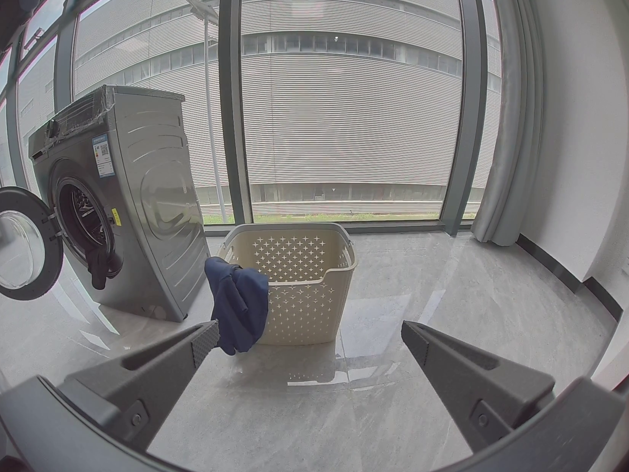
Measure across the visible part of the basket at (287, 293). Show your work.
Physical size ~ 41.5 cm
Endpoints: (286, 223), (288, 345)
Size in the image = sqrt((288 - 286)**2 + (345 - 223)**2) = 122 px
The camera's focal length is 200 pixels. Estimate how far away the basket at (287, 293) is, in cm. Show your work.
Depth = focal length * physical size / size in the image = 200 * 41.5 / 122 = 68.0 cm
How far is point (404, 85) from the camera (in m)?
0.97
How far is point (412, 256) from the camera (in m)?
1.08
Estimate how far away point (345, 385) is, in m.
0.48
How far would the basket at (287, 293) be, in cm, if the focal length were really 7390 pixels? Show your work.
Depth = focal length * physical size / size in the image = 7390 * 41.5 / 122 = 2513.8 cm
